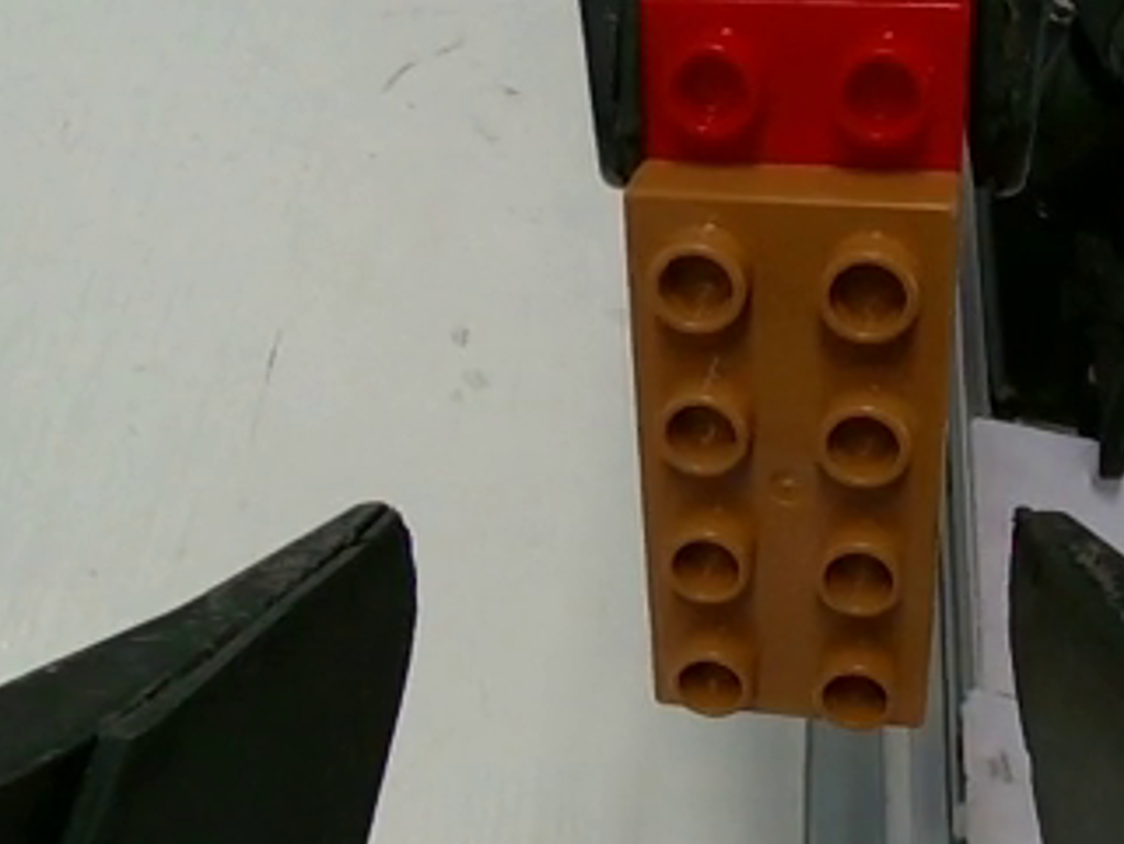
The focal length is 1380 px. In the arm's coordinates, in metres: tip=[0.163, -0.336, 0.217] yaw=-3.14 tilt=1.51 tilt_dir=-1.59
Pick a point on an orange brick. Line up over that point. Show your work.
Orange brick: pixel (793, 285)
Spot straight below the gripper: (705, 539)
Gap right in the image ≈ 0.000 m
Gap up in the image ≈ 0.010 m
Image right, in the arm's axes = (cos(yaw), sin(yaw)) = (cos(-3.14), sin(-3.14)) = (-1.000, -0.002)
Image up, in the arm's axes = (-sin(yaw), cos(yaw)) = (0.002, -1.000)
Move = gap right × image right + gap up × image up = 0.000 × (-1.000, -0.002) + 0.010 × (0.002, -1.000) = (0.000, -0.010) m
Target = tip + move = (0.163, -0.336) + (0.000, -0.010) = (0.163, -0.346) m
Length of the move = √(0.000² + (-0.010)²) = 0.010 m
Lined up already (within 0.02 m)? 0.010 < 0.02, so yes
